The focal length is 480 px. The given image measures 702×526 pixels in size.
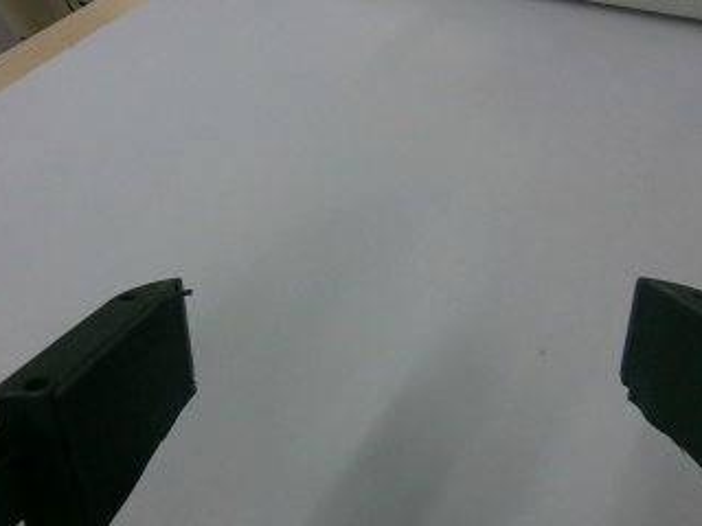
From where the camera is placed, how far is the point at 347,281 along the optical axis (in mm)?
193

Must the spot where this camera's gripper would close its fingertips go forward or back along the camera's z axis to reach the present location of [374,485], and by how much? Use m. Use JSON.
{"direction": "forward", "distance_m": 0.034}

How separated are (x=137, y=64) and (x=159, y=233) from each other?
152 mm

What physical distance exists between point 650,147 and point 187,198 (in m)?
0.219

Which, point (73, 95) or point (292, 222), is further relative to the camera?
point (73, 95)

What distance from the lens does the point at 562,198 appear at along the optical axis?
204mm

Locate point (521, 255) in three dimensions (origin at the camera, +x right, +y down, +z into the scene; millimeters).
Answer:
(69, -3, 190)

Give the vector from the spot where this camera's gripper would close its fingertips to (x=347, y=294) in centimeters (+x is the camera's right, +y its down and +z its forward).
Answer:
(-1.5, 0.5, 7.6)

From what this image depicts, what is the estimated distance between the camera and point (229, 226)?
0.218m

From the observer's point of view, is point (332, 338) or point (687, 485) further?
point (332, 338)

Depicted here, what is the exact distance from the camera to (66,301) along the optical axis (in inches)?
8.04

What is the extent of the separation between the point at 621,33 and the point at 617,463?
0.242 meters

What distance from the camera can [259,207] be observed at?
8.79 inches

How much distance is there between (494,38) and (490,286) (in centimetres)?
17.7

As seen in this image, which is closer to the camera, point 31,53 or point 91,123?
point 91,123

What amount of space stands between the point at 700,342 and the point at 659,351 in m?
0.010

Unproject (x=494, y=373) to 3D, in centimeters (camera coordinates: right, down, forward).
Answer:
(5.0, 3.8, 16.3)

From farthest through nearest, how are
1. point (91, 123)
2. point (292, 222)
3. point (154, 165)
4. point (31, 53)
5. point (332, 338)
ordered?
point (31, 53)
point (91, 123)
point (154, 165)
point (292, 222)
point (332, 338)

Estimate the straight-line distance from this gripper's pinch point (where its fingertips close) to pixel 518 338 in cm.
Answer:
7.6

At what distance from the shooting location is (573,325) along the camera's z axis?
169mm

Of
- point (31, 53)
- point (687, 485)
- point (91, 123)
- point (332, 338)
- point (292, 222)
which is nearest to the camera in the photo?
point (687, 485)

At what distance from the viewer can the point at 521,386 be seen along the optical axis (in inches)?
6.26

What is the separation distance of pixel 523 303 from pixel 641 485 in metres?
0.068

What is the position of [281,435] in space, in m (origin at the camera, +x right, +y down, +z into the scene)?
(-0.023, 0.058, 0.160)

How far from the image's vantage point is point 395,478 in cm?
14.8

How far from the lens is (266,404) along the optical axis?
0.167m

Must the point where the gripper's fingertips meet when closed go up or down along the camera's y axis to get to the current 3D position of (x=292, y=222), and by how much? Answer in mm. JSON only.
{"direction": "up", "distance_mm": 26}
